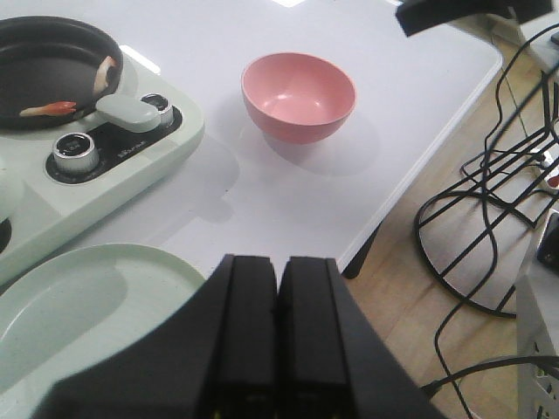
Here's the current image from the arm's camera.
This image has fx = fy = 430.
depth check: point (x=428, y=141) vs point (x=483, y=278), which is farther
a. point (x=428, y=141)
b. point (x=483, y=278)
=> b
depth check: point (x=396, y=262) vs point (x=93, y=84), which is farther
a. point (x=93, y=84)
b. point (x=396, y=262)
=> b
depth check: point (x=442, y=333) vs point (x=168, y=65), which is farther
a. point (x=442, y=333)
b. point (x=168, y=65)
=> a
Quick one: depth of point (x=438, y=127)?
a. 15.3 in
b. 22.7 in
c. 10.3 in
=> b
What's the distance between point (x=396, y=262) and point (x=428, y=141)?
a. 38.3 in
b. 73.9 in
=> a
